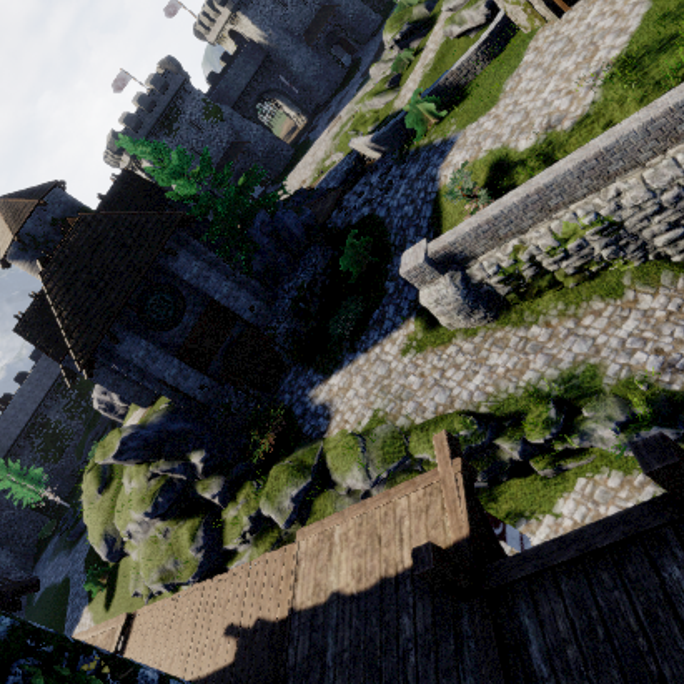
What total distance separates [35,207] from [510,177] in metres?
25.2

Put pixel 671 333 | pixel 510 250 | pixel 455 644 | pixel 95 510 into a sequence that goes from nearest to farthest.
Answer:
pixel 455 644
pixel 671 333
pixel 510 250
pixel 95 510

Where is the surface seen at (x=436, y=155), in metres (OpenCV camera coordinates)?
(3.36, -6.87, 19.52)

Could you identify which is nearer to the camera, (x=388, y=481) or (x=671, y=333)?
(x=671, y=333)

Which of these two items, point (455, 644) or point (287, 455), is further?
point (287, 455)

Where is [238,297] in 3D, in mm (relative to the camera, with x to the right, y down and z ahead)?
(-4330, -1904, 21504)

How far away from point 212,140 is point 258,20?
14.6 metres

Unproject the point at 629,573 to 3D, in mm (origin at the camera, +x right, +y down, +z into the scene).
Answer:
(3048, 2459, 6568)

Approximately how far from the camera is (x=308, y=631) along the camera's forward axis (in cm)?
964

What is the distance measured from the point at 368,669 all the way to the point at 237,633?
4.06 m

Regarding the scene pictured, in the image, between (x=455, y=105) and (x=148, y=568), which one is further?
(x=148, y=568)

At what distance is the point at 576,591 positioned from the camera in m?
6.87

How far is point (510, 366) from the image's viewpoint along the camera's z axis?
1593cm

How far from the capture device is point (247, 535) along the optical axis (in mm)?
19603

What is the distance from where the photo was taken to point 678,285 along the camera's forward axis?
14442 mm

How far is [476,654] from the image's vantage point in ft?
23.8

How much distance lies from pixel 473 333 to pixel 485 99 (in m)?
8.39

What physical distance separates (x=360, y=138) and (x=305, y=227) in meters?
6.13

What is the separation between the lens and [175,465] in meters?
20.7

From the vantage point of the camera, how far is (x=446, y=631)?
25.4 feet

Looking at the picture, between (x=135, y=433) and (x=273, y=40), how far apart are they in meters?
52.5

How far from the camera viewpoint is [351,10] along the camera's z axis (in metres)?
59.5

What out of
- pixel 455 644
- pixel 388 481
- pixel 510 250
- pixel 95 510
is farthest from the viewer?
pixel 95 510
